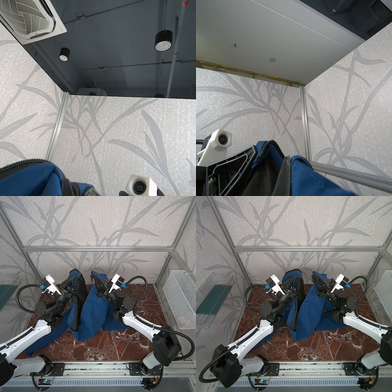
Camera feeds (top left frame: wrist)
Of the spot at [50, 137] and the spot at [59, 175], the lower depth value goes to the spot at [59, 175].
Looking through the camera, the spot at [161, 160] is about 71 cm away.
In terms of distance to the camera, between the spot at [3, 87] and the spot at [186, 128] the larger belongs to the spot at [186, 128].
